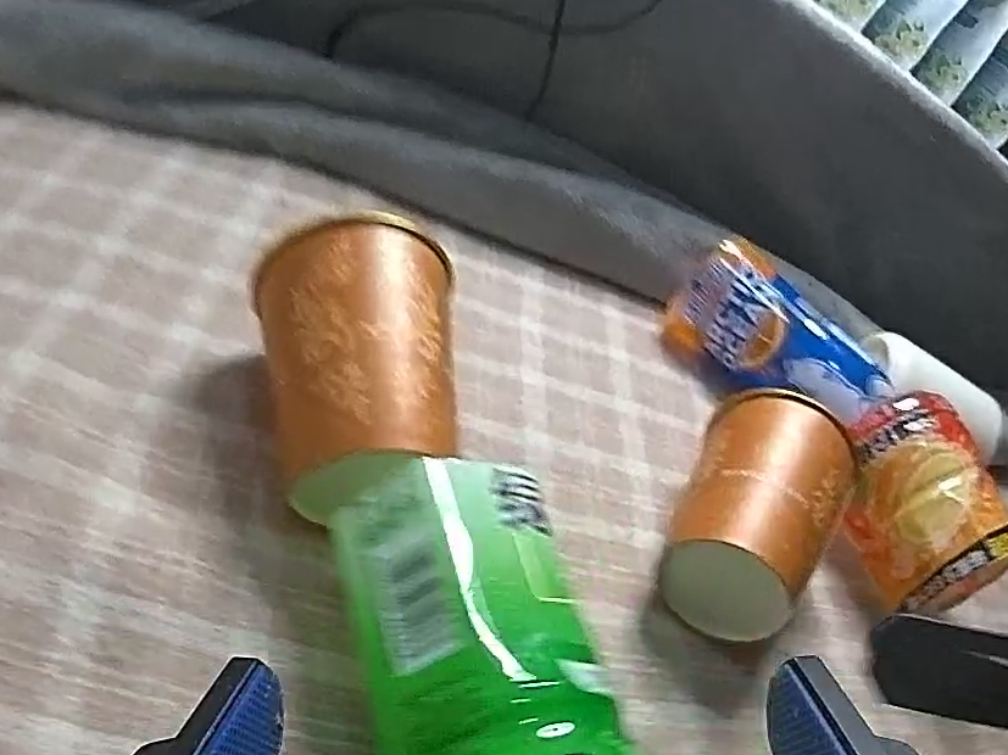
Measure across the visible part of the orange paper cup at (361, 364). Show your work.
Real size ≈ 5.5 cm
Edge pixels: (269, 379), (450, 350)
Size in pixels = sqrt((450 - 269)^2 + (379 - 350)^2) = 183 px
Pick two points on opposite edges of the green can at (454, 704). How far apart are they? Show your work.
Real size ≈ 5.3 cm
Edge pixels: (374, 725), (600, 668)
Size in pixels = sqrt((600 - 374)^2 + (725 - 668)^2) = 233 px
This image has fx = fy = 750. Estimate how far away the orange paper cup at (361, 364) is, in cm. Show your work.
Depth = focal length * real size / size in pixels = 750 * 5.5 / 183 = 22.5 cm
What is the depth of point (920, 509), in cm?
30.6
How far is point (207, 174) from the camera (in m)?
0.319
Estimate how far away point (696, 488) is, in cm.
27.8
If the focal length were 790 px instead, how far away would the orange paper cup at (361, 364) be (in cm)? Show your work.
Depth = focal length * real size / size in pixels = 790 * 5.5 / 183 = 23.7 cm
